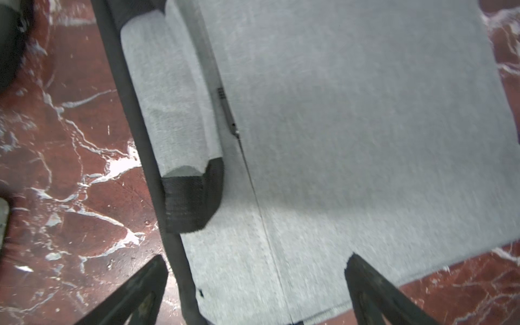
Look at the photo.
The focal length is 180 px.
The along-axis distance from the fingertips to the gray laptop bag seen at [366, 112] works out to 9.0 centimetres.
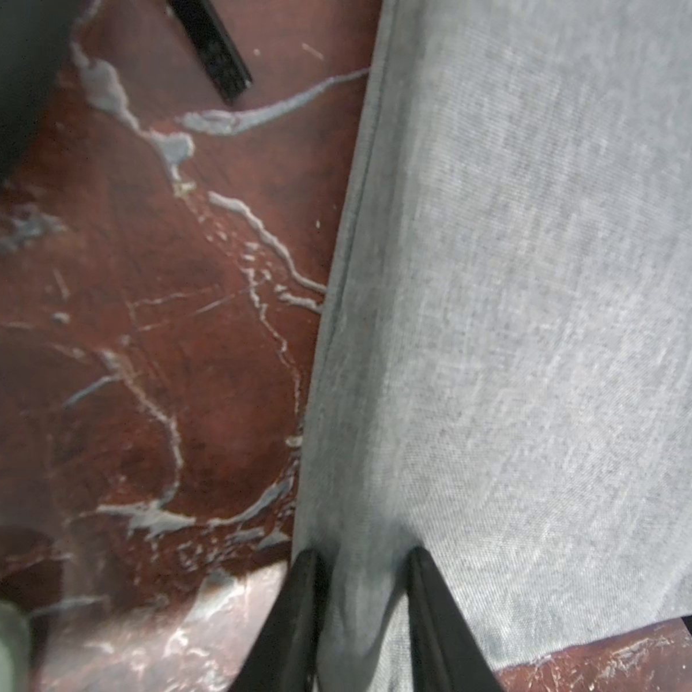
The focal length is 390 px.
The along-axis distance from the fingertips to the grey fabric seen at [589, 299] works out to 1.2 centimetres.
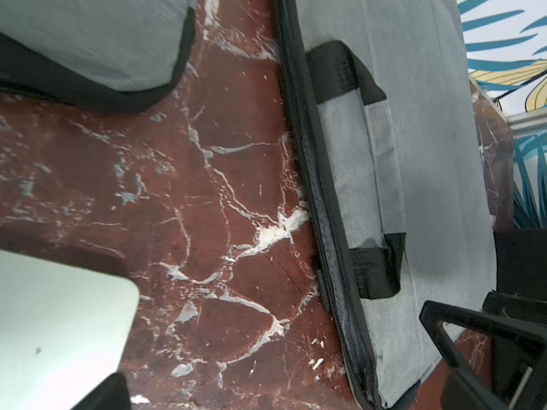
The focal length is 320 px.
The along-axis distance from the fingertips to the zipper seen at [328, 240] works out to 14.5 centimetres.
